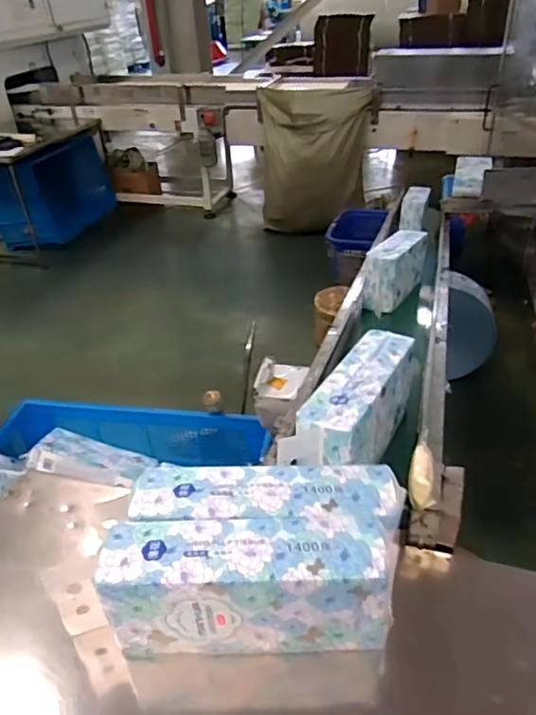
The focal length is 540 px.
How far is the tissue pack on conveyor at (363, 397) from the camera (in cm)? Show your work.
Edge pixels: (414, 343), (323, 449)
Actual span: about 23.3 cm
Apparent span = sqrt((414 - 323)^2 + (449 - 343)^2) = 140 px
Distance from the camera = focal length * actual span / apparent span = 540 * 23.3 / 140 = 89.9 cm
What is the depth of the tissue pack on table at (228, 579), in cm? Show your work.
Edge pixels: (95, 590), (392, 583)
Actual span: about 37.5 cm
Apparent span = sqrt((392 - 95)^2 + (590 - 583)^2) = 297 px
Distance from the camera = focal length * actual span / apparent span = 540 * 37.5 / 297 = 68.2 cm
